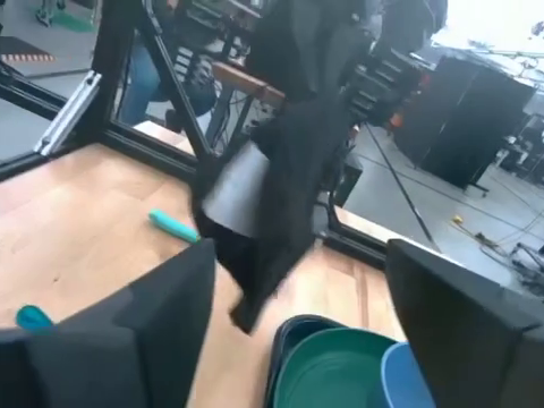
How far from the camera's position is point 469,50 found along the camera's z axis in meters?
4.367

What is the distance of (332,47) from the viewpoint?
0.231 m

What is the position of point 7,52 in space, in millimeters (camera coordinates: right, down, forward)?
(-2167, -1238, 2962)

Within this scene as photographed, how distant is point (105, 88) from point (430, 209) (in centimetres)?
396.3

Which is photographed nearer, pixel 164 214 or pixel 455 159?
pixel 164 214

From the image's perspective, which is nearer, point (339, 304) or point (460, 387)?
point (460, 387)

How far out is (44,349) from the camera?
1.56 inches

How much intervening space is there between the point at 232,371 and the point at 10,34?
4232 mm

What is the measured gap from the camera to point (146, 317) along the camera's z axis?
0.212 feet

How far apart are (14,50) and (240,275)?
3858 mm

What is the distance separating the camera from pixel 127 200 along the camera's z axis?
0.493 m

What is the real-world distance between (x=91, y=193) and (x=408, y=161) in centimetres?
494.5

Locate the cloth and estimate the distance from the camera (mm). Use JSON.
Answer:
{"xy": [286, 170], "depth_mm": 183}

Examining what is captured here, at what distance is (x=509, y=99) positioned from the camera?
4293mm

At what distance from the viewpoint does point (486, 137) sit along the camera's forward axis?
449.8cm

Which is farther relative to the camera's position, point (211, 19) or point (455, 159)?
point (455, 159)

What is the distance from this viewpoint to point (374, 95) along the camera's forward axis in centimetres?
29.2

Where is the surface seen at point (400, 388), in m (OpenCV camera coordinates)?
(0.114, 0.164, 0.328)
